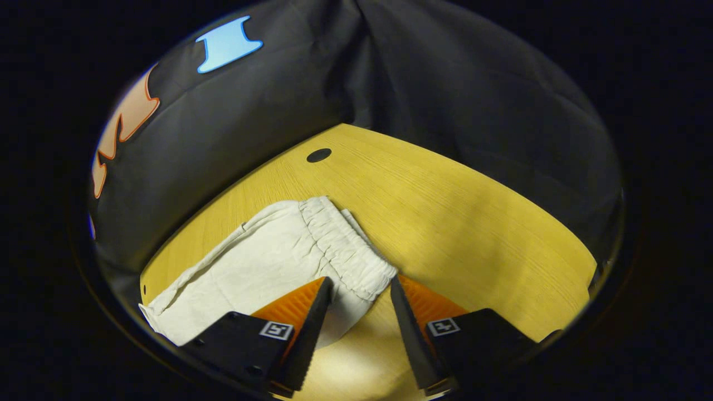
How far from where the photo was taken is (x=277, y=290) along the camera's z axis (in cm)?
14.5

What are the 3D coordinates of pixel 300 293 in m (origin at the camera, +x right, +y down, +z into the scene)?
(-0.042, 0.073, 0.111)

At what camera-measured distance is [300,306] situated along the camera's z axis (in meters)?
0.093

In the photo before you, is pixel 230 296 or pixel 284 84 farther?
pixel 284 84

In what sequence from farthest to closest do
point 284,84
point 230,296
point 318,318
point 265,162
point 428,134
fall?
point 428,134 > point 265,162 > point 284,84 > point 230,296 > point 318,318

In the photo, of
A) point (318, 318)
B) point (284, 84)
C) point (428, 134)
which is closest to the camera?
point (318, 318)

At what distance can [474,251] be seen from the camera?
0.146 metres

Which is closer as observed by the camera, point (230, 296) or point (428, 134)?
point (230, 296)

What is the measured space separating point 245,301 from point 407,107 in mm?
716

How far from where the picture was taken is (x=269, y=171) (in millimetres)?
364

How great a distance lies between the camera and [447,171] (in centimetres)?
24.4

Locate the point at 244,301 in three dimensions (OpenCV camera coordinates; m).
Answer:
(-0.120, 0.117, 0.135)

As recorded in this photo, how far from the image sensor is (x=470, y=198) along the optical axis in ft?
0.645

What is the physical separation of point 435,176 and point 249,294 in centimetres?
29.5

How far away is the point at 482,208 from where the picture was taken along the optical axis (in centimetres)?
18.1

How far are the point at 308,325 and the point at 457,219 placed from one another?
18.3 cm

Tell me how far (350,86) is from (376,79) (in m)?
0.123

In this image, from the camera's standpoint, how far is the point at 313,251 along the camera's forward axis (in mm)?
168

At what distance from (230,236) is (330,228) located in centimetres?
15.1

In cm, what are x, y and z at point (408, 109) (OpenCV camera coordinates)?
(18.1, -38.8, 53.7)

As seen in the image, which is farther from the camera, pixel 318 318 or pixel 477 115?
pixel 477 115

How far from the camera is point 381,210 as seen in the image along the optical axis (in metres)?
0.212

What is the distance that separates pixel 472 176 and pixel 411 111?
1.489 feet
